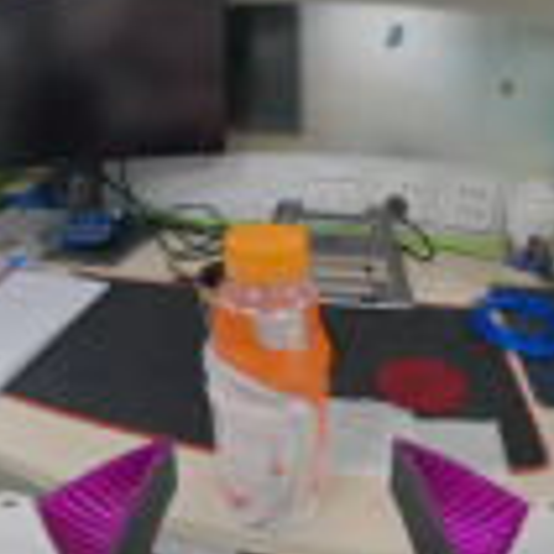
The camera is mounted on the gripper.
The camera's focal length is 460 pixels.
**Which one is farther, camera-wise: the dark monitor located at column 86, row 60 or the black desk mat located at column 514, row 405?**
the dark monitor

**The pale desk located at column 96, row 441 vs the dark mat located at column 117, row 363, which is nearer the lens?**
the pale desk

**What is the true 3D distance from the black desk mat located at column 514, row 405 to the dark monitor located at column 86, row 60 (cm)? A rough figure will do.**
roughly 75cm

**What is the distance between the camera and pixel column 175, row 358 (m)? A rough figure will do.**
roughly 0.45m

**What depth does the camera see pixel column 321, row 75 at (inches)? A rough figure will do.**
roughly 28in

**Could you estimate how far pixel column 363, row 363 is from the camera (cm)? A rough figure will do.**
roughly 45cm

